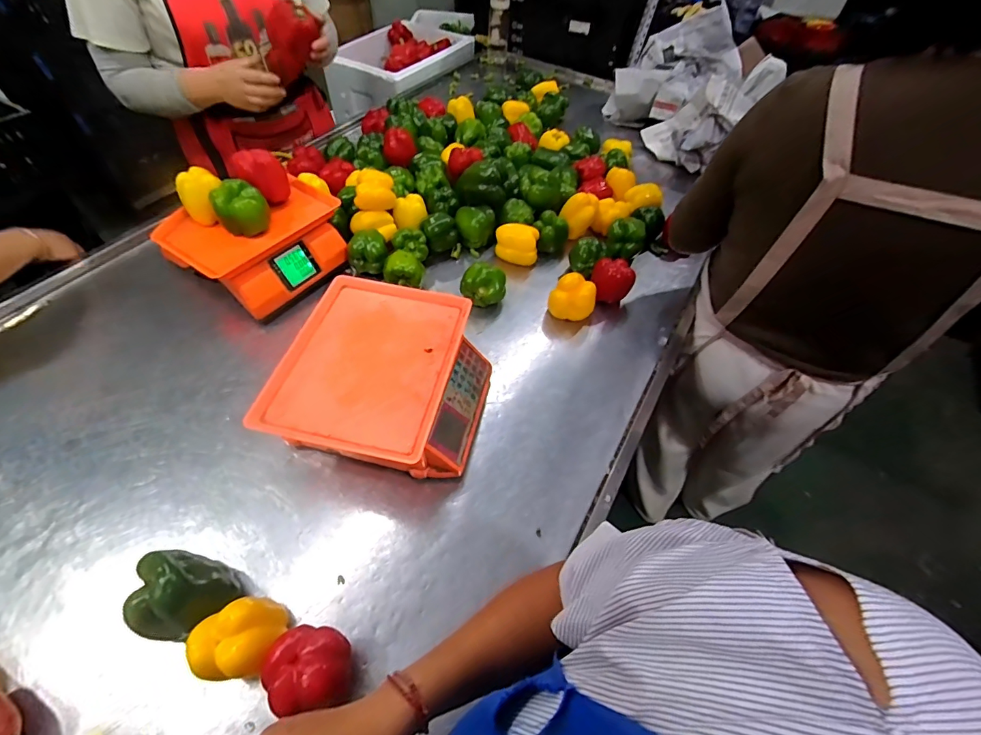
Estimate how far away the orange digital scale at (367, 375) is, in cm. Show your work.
Edge pixels: (268, 378), (476, 433)
Actual size ≈ 33.9 cm
Size in pixels = √((476 − 268)² + (433 − 378)²) = 215 px
Focal length ≈ 430 px
Distance = focal length × actual size / size in pixels = 430 × 33.9 / 215 = 67.8 cm
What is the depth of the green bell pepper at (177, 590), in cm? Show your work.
Edge pixels: (129, 595), (247, 594)
Actual size ≈ 13.6 cm
Size in pixels = √((247 − 129)² + (595 − 594)²) = 118 px
Distance = focal length × actual size / size in pixels = 430 × 13.6 / 118 = 49.6 cm
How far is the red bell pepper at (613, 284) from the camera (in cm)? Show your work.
Edge pixels: (612, 258), (612, 304)
Actual size ≈ 9.7 cm
Size in pixels = 304 − 258 = 46 px
Distance = focal length × actual size / size in pixels = 430 × 9.7 / 46 = 90.7 cm
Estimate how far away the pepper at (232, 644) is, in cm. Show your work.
Edge pixels: (192, 630), (287, 630)
Actual size ≈ 10.8 cm
Size in pixels = 287 − 192 = 95 px
Distance = focal length × actual size / size in pixels = 430 × 10.8 / 95 = 48.9 cm
